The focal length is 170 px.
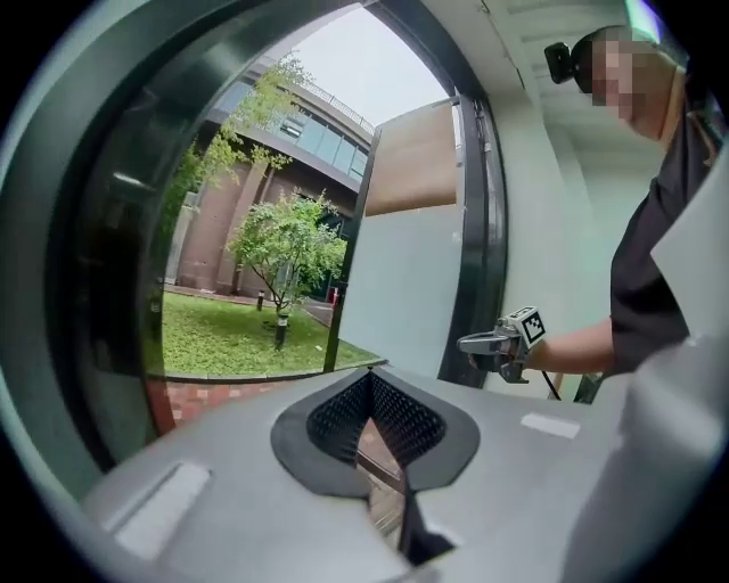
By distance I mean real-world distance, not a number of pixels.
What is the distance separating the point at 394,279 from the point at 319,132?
925.7 cm

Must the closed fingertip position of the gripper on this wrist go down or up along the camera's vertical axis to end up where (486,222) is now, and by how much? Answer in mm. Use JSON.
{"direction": "up", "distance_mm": 331}

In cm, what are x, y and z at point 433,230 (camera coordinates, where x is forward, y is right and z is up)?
(75.6, 31.5, 27.7)

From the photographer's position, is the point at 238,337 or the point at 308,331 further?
the point at 308,331

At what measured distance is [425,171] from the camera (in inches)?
31.74

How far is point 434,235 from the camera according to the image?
0.750 metres

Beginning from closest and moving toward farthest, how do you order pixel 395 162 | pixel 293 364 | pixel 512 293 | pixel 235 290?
1. pixel 512 293
2. pixel 395 162
3. pixel 293 364
4. pixel 235 290

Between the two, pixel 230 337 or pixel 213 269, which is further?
pixel 213 269

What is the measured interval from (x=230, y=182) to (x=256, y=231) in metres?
4.210

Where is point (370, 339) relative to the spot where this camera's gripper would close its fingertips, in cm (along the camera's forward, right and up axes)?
(79.8, 1.5, -22.1)

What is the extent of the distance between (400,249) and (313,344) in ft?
8.448

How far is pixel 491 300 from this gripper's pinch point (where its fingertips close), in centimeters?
66.6

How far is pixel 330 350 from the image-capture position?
1.086m

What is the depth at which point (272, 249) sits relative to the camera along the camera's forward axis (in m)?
2.692

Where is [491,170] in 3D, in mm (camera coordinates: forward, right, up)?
(596, 578, 553)

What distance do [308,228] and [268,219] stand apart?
84.0cm

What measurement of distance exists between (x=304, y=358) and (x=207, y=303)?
3.342 m

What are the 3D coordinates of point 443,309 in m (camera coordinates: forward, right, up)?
(0.687, 0.325, -0.084)

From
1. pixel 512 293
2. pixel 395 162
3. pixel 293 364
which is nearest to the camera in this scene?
pixel 512 293

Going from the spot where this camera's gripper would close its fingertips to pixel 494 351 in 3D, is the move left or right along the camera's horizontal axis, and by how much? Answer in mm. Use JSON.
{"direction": "right", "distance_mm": 258}

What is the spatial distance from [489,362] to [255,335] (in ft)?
10.336

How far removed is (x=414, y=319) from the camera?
770 millimetres

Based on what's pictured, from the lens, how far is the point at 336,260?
11.083ft

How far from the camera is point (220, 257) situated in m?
4.742

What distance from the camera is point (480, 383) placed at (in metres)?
0.551

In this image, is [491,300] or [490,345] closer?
[490,345]

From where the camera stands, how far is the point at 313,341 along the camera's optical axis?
3032 millimetres
